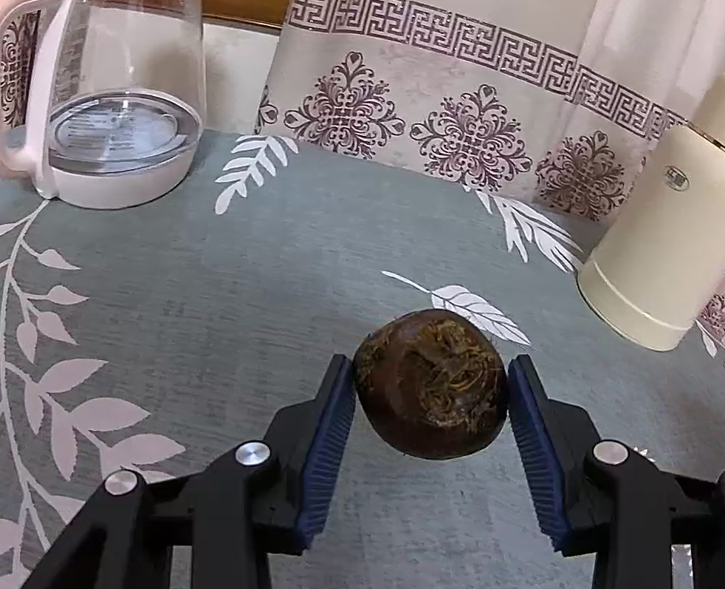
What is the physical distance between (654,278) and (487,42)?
0.306 m

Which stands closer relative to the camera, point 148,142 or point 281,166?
point 148,142

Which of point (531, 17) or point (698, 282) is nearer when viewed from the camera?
point (698, 282)

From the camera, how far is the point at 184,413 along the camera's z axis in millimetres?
198

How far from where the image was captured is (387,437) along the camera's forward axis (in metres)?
0.119

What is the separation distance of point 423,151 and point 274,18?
0.773ft

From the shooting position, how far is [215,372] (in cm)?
22.1

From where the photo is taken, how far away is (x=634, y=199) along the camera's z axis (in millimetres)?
336

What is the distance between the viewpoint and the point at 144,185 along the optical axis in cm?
29.9

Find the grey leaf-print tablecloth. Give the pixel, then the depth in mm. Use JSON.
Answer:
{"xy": [138, 332], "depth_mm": 223}

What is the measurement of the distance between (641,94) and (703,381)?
36.9cm

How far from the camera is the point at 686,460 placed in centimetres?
24.3

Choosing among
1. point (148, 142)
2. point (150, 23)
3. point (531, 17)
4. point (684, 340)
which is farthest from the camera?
point (531, 17)

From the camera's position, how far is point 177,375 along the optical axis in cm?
21.2

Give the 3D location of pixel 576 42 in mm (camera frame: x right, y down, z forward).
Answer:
(228, -276, 403)

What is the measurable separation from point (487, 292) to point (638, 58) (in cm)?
39.5

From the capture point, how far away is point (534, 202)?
0.535 m

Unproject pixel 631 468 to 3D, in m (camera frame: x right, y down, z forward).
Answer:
(0.046, 0.032, 0.066)
